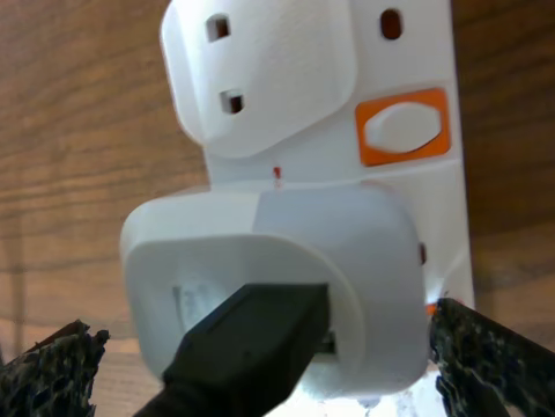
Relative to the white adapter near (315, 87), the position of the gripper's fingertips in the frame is lower.
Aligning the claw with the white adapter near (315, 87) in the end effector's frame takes 2cm to the right and 6cm up.
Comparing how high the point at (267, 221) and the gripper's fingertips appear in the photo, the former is higher.
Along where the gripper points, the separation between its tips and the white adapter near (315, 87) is 2cm.
